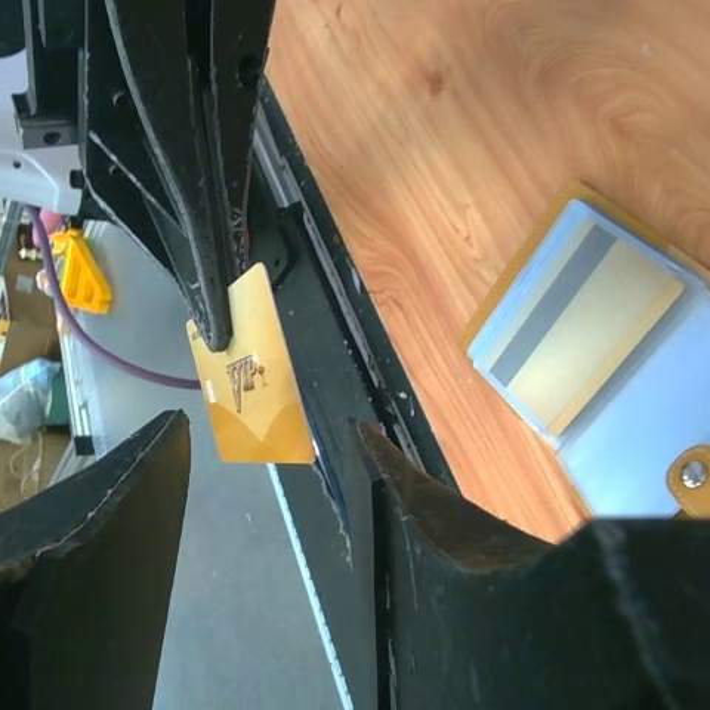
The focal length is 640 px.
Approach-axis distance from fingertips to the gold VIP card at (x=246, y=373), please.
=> 3.2 centimeters.
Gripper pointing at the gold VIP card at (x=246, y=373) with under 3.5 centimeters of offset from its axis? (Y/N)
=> Y.
